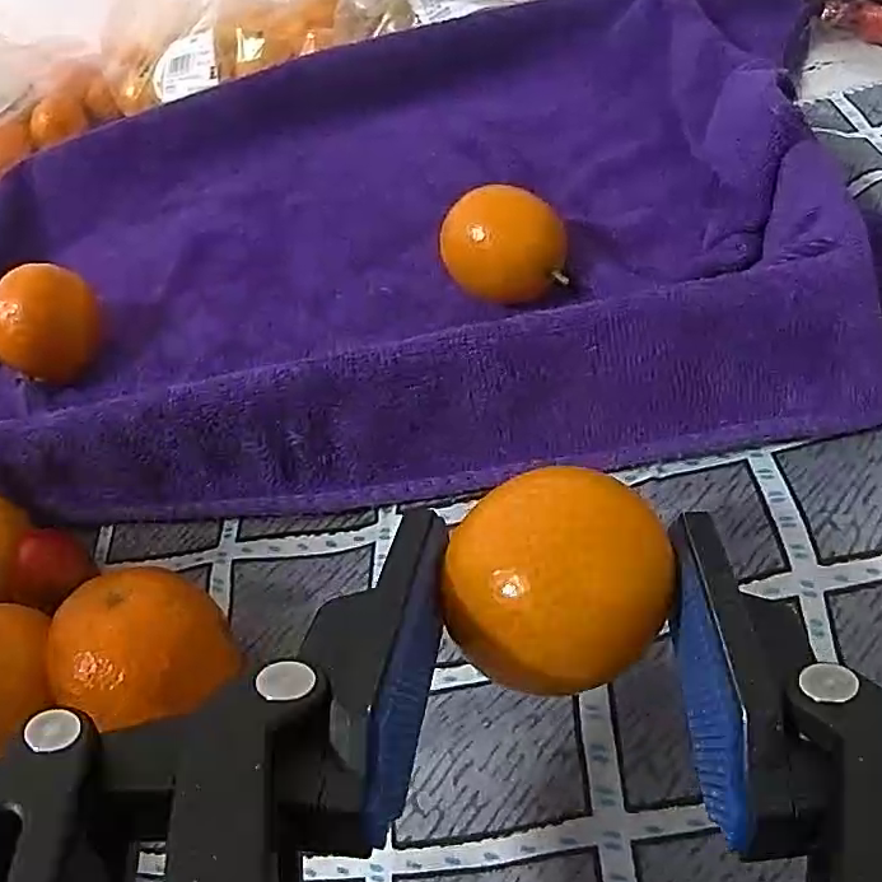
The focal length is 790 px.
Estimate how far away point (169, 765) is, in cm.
6.5
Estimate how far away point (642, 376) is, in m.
0.159
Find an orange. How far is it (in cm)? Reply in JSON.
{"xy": [556, 579], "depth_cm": 9.7}
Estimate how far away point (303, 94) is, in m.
0.318
